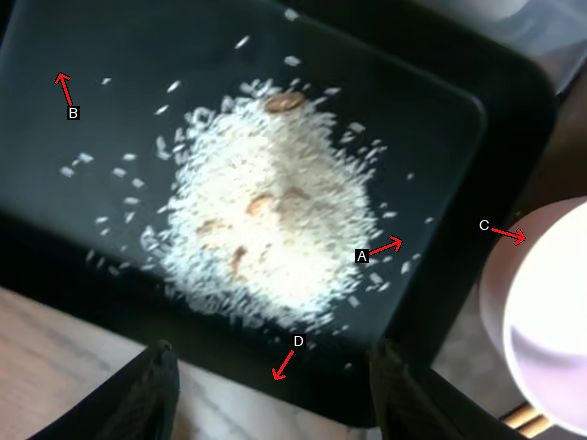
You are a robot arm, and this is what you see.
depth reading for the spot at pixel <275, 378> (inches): 7.9
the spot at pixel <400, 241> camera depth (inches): 8.8
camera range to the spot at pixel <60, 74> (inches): 7.8
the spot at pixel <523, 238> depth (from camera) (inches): 7.7
